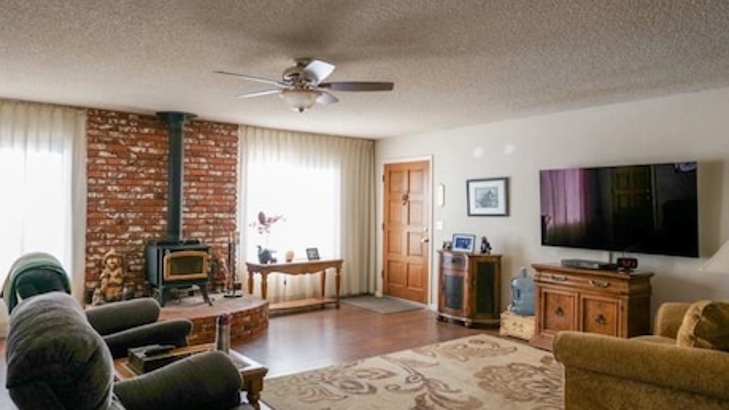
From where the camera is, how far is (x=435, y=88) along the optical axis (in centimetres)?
443

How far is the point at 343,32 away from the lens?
2.97 m

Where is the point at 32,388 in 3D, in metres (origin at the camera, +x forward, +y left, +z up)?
(1.12, 0.80, -0.44)

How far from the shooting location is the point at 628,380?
2.77 metres

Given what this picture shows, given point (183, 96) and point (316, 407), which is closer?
point (316, 407)

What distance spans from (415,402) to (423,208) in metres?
3.79

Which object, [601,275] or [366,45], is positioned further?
[601,275]

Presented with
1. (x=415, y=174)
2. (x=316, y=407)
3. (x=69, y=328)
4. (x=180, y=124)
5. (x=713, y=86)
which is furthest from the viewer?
(x=415, y=174)

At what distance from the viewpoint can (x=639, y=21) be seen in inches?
117

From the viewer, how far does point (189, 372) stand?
216 centimetres

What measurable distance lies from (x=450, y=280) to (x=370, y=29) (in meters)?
3.90

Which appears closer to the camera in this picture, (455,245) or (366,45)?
(366,45)

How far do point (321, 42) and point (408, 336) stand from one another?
3453 millimetres

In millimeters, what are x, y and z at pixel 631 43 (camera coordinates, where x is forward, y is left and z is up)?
(3356, -1693, 1039)

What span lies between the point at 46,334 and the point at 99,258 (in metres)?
4.64

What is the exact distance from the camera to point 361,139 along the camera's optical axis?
25.2 feet

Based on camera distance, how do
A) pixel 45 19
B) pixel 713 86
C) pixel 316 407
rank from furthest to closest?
pixel 713 86 → pixel 316 407 → pixel 45 19

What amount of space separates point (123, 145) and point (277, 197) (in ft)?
7.08

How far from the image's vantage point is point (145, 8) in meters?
2.54

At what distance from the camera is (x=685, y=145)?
188 inches

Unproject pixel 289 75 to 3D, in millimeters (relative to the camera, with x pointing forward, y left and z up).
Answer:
(3325, 518, 887)

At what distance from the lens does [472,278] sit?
5951mm

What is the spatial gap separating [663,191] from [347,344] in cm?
324
